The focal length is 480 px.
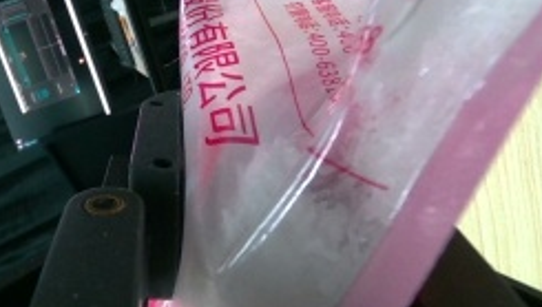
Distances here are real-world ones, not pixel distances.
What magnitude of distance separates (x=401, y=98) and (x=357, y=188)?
0.014 metres

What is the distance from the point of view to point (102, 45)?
1.714 m

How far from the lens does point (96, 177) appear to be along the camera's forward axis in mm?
1821

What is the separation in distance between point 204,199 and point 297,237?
21 mm

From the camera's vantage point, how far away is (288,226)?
75 mm

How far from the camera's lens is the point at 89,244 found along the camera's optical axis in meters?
0.065

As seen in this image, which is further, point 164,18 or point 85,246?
point 164,18

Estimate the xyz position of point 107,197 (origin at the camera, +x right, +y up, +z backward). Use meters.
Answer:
(-0.027, -0.007, -0.076)

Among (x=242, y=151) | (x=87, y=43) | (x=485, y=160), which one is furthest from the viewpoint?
(x=87, y=43)

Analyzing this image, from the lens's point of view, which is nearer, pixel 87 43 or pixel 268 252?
pixel 268 252

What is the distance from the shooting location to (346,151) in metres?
0.073

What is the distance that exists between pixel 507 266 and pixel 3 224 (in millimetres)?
2211

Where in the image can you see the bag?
(344, 124)

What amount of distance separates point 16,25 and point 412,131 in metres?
1.808

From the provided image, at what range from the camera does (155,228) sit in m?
0.087

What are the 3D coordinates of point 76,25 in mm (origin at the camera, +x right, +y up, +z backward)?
(-695, 459, -1620)

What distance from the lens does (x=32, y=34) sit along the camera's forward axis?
158.3 centimetres

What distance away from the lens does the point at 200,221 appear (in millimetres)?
85
